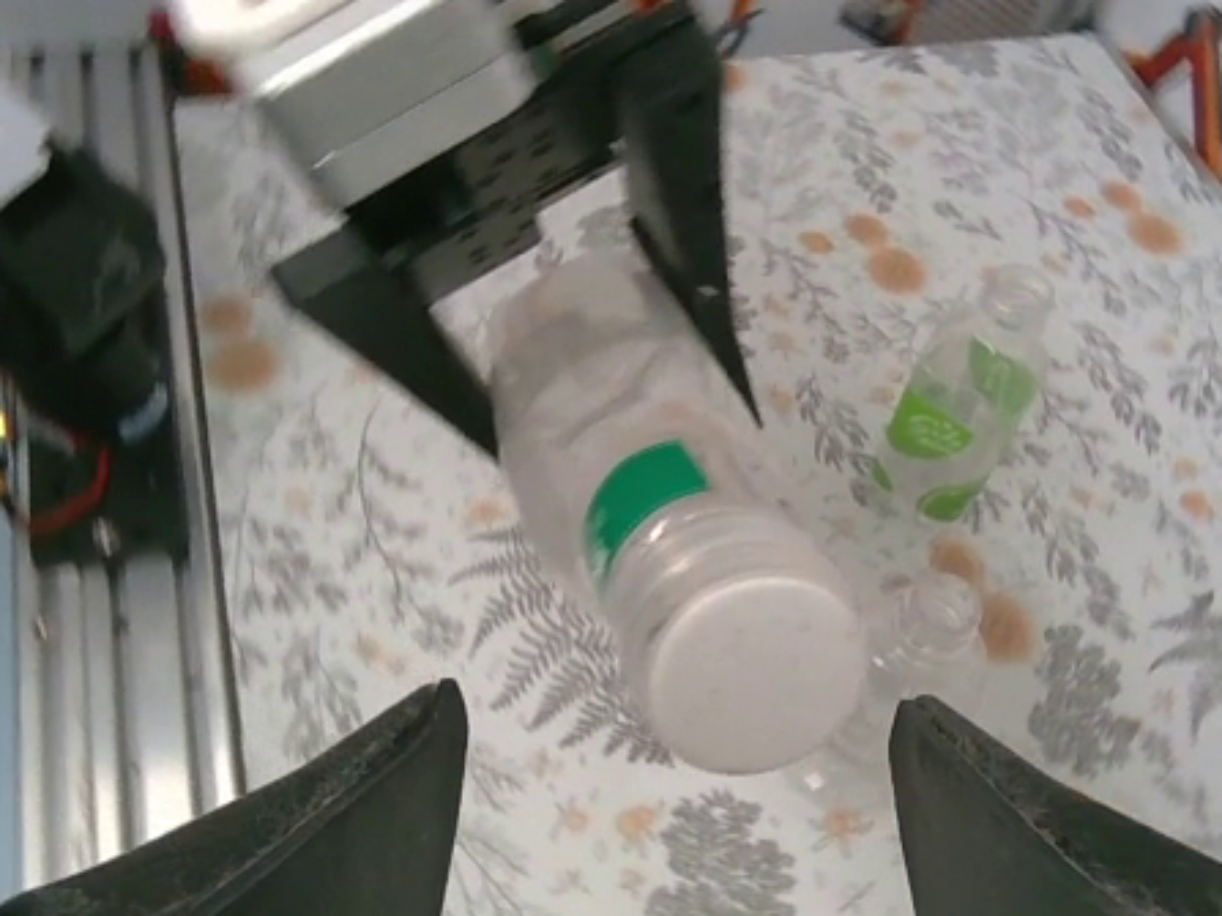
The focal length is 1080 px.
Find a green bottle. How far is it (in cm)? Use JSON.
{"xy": [966, 403], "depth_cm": 50.6}
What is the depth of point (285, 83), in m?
0.164
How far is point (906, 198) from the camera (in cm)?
74.2
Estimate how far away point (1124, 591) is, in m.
0.593
